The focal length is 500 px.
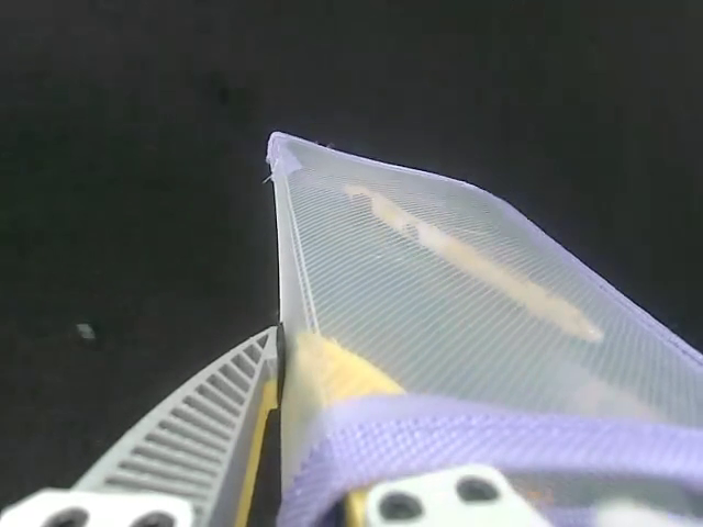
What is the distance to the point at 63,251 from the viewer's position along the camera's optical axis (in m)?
0.244

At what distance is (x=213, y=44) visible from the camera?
0.262m

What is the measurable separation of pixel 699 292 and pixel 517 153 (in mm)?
144

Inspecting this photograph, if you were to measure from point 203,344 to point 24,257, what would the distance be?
9.4 cm

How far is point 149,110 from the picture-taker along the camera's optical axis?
0.255 meters

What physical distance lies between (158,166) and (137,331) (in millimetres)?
83

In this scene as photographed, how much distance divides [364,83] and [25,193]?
0.181 meters

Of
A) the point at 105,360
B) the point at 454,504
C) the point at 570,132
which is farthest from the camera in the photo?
the point at 570,132

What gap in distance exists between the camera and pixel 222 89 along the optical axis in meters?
0.262

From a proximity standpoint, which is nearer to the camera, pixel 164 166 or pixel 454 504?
pixel 454 504

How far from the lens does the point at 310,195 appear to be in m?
0.238

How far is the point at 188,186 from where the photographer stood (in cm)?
25.7

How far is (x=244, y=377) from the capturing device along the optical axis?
0.360ft

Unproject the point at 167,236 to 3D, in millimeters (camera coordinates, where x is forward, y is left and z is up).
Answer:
(253, 86, 10)

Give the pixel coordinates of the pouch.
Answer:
(439,298)

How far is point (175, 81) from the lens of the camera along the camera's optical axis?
0.258 meters

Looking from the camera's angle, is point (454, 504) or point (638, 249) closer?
point (454, 504)

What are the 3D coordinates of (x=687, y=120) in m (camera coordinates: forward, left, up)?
(0.309, -0.216, 0.084)
